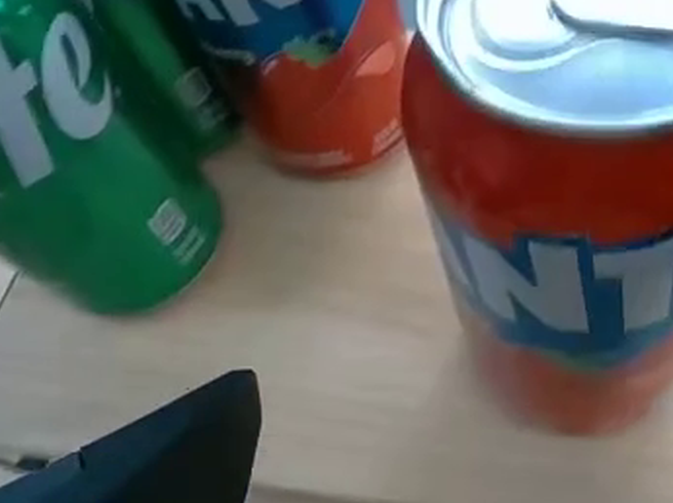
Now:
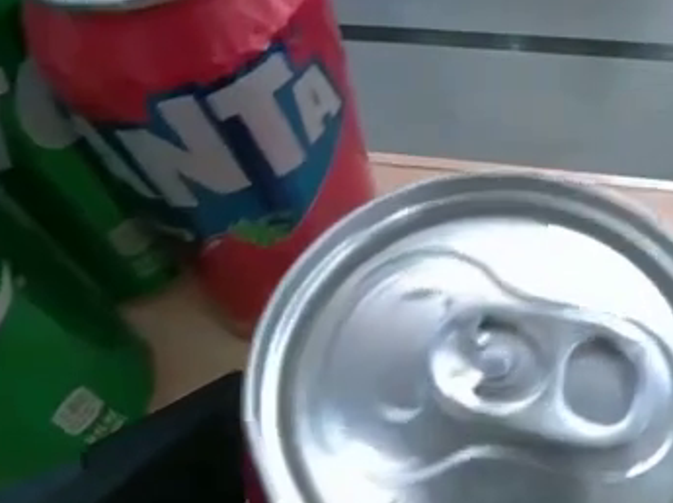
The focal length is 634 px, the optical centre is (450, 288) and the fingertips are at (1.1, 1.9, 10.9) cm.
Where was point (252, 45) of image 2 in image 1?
out of view
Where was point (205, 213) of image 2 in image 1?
[264, 31]
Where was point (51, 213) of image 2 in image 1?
[128, 60]
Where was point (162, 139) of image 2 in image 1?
out of view
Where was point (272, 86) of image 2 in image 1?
out of view
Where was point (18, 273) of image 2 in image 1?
[115, 84]
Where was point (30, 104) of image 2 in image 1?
out of view
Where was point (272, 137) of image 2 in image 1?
out of view
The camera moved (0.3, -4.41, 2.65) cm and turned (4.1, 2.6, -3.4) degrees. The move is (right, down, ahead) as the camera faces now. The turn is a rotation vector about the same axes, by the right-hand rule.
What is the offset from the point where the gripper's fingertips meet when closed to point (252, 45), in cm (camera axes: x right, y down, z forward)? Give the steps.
In image 1: out of view, so can't triangulate
Estimated depth ~ 12.5 cm
Right of the camera = (x - centre x) * depth / focal length = (252 - 450) * 12.5 / 634 = -3.9 cm
Down from the camera = (y - centre y) * depth / focal length = (45 - 288) * 12.5 / 634 = -4.8 cm
Offset = (right, down, depth) - fingertips = (-3.9, -4.8, 12.5) - (1.1, 1.9, 10.9) = (-5.0, -6.7, 1.6) cm
Between the fingers? no
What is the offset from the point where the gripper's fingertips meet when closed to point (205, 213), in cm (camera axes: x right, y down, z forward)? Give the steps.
In image 1: (264, 31)
Lens distortion: small
Corrected for the turn = (264, 31) rotated by (-4.1, -2.6, 3.4) degrees = (252, 68)
Parallax in y = 68 - 213 = -145 px
Pixels from centre = 68 - 288 = -220 px
Depth = (focal length * move down - pixels from centre * move ahead) / parallax = (634 * (-4.41) - (-220) * 2.65) / (-145) = (-2795.94 - (-583)) / (-145) = -2212.94 / (-145) = 15.3 cm
Right of the camera = (x - centre x) * depth / focal length = (205 - 450) * 15.3 / 634 = -5.9 cm
Down from the camera = (y - centre y) * depth / focal length = (213 - 288) * 15.3 / 634 = -1.8 cm
Offset = (right, down, depth) - fingertips = (-5.9, -1.8, 15.3) - (1.1, 1.9, 10.9) = (-7.0, -3.7, 4.4) cm
Between the fingers? no
